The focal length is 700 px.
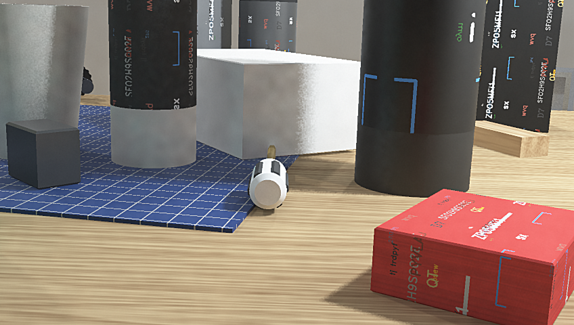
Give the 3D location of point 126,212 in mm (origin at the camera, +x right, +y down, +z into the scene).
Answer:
(-86, 27, 376)

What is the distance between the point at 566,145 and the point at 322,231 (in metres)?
0.357

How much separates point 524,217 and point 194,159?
0.263 metres

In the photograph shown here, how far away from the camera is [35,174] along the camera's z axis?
0.413 m

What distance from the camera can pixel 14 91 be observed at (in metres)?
0.472

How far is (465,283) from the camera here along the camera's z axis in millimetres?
264

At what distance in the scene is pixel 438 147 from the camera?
0.430m

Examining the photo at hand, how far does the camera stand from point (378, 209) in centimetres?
40.6

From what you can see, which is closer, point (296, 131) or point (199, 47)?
point (296, 131)

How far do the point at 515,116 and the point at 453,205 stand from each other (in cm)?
41.8

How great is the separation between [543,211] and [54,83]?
33.0 centimetres

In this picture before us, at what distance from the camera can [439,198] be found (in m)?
0.327

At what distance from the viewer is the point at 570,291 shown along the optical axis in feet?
0.945

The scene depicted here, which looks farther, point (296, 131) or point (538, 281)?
point (296, 131)

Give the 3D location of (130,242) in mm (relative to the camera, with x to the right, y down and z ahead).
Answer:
(-75, 38, 336)

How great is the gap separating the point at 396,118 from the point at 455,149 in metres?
0.042

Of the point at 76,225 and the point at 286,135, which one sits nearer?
the point at 76,225

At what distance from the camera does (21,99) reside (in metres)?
0.475

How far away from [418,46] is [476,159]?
171 millimetres

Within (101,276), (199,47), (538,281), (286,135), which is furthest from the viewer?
(199,47)

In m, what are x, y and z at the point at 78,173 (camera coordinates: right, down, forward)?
(-0.127, 0.007, 0.429)

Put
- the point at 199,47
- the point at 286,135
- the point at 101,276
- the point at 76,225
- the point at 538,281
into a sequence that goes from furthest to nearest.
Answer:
the point at 199,47 → the point at 286,135 → the point at 76,225 → the point at 101,276 → the point at 538,281

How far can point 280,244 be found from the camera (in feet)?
1.119
